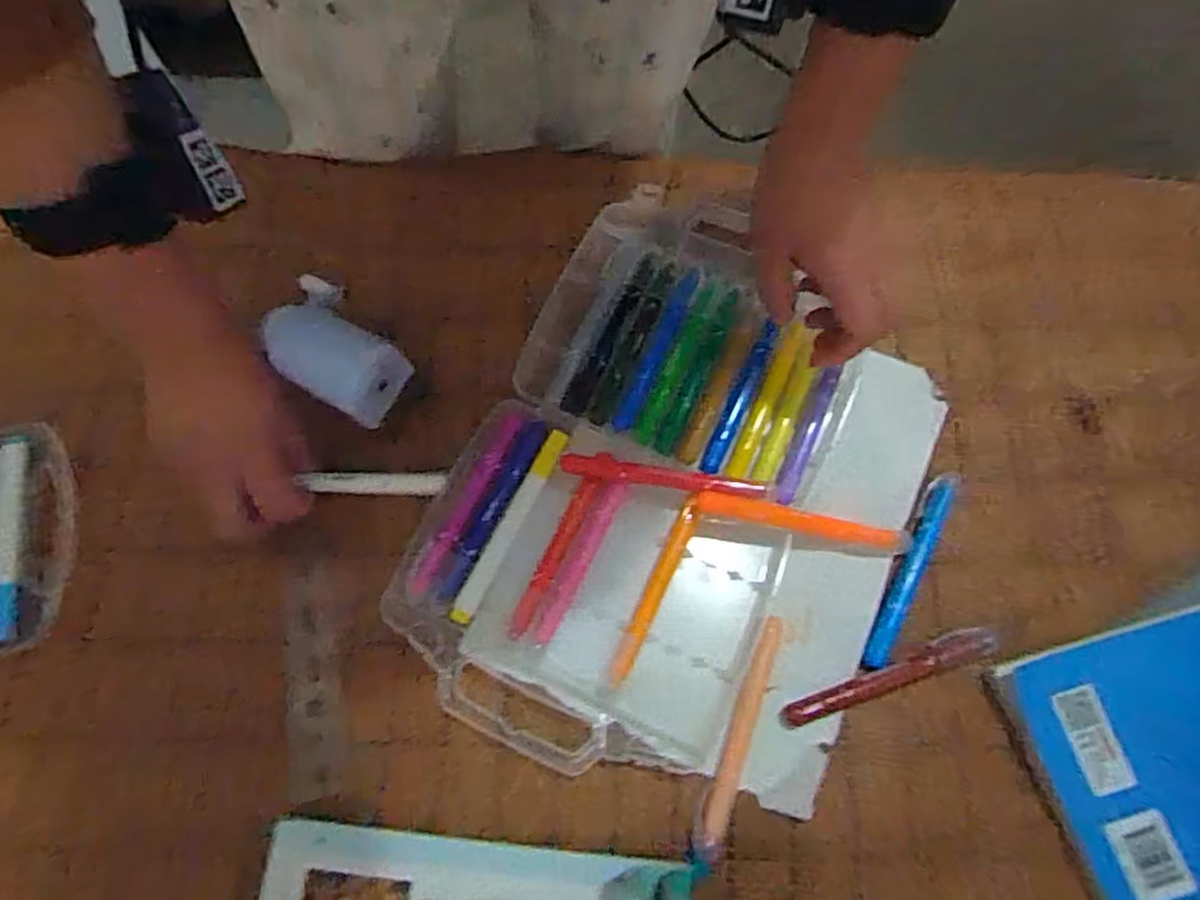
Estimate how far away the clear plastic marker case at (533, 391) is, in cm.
42.7
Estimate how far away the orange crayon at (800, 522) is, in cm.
40.8
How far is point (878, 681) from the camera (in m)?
0.381
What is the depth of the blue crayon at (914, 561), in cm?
40.5
